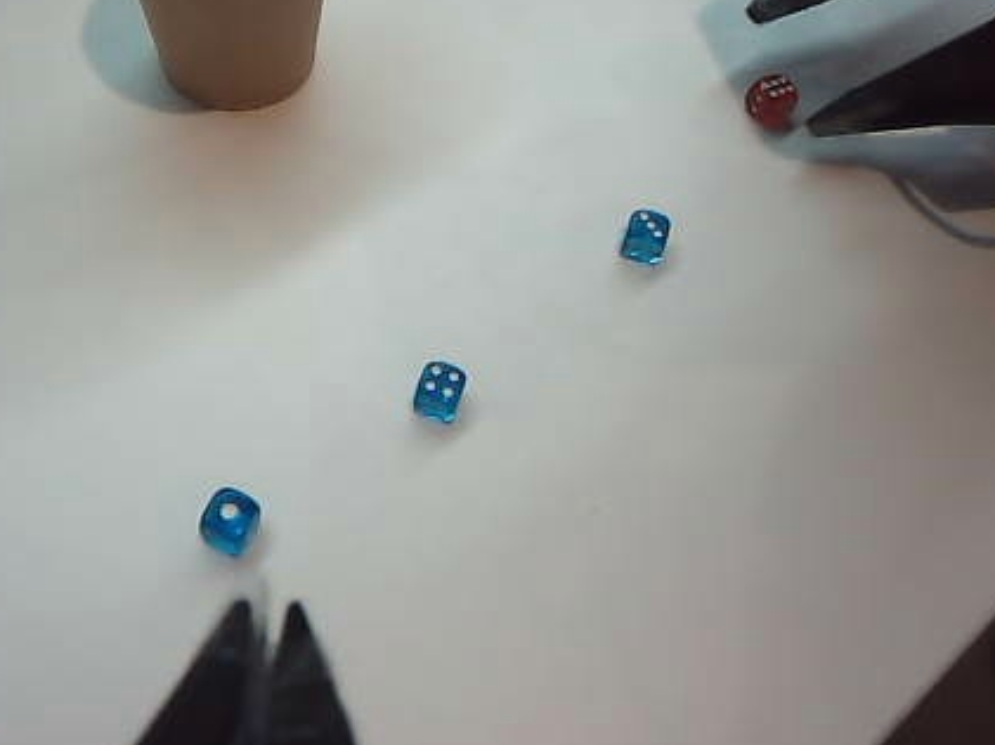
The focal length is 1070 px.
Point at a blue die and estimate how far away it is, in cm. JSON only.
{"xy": [230, 521], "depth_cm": 25.5}
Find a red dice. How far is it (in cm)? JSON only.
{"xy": [769, 95], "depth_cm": 34.8}
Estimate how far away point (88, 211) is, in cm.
32.0
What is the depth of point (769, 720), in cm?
24.4
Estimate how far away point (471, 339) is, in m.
0.301
